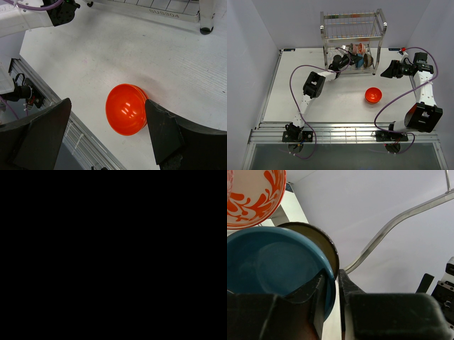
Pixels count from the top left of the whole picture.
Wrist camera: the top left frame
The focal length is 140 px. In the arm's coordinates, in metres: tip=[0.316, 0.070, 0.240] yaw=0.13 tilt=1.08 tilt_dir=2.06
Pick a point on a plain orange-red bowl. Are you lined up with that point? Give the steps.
Plain orange-red bowl: pixel (126, 109)
Going straight down, the gripper lands at: (162, 100)
Gap right in the image ≈ -0.070 m
Gap up in the image ≈ -0.022 m
Image right, in the arm's axes = (cos(yaw), sin(yaw)) = (cos(0.13), sin(0.13)) = (0.992, 0.130)
Image up, in the arm's axes = (-sin(yaw), cos(yaw)) = (-0.130, 0.992)
Move = gap right · image right + gap up · image up = -0.070 · (0.992, 0.130) + (-0.022) · (-0.130, 0.992) = (-0.067, -0.031) m
Goal = tip + move = (0.316, 0.070) + (-0.067, -0.031) = (0.249, 0.039) m
Length of the move = √((-0.067)² + (-0.031)²) = 0.074 m
Lined up (within 0.02 m)? 0.074 ≥ 0.02, so no
